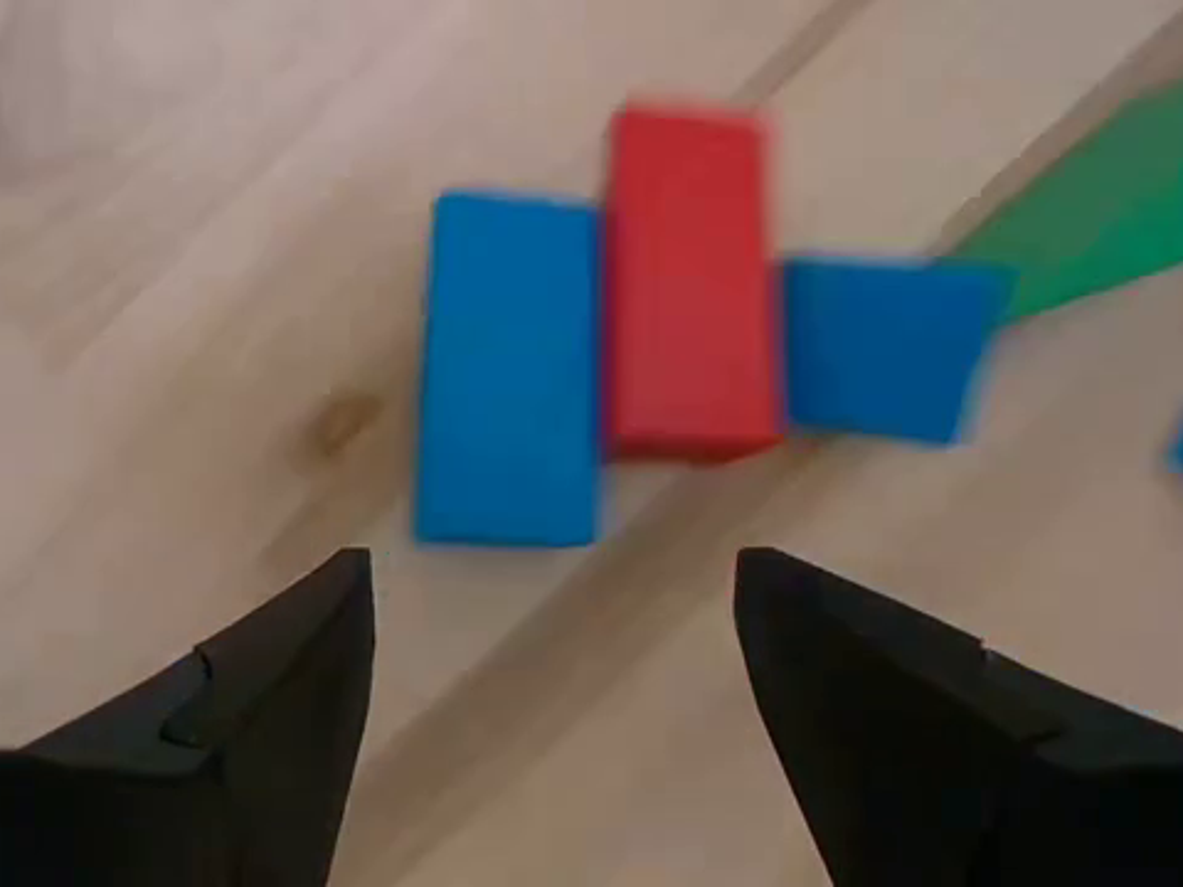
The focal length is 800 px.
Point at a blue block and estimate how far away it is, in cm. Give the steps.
Position in the image: (508, 397)
Edges: (504, 542), (522, 198)
Size in pixels = √((522 - 504)² + (542 - 198)²) = 344 px
Actual size ≈ 5.5 cm
Distance from the camera = focal length · actual size / size in pixels = 800 · 5.5 / 344 = 12.8 cm
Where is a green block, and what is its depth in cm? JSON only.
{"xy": [1139, 205], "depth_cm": 13.4}
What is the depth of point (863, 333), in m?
0.139
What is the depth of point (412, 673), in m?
0.161
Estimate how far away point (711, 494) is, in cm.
15.9
